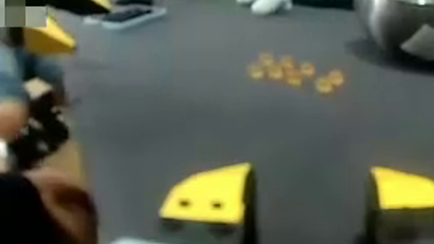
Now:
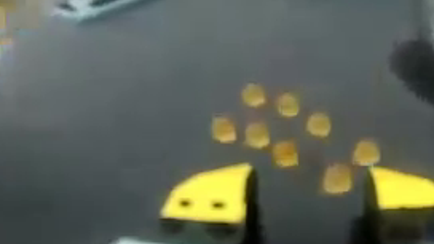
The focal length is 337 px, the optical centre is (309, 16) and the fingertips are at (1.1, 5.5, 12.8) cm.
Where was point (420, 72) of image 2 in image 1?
[377, 70]
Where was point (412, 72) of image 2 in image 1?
[371, 72]
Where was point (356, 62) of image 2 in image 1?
[323, 68]
